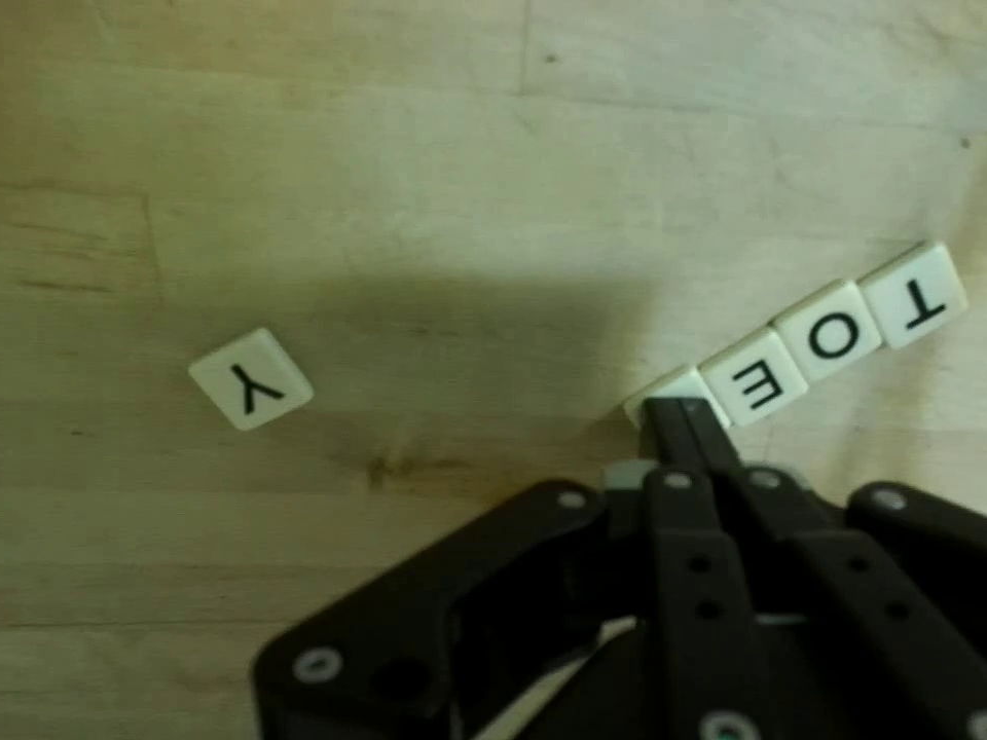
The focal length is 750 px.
width of the small pale tile at [912, 289]	1.9 cm
the small pale tile at [912, 289] depth value	16.0 cm
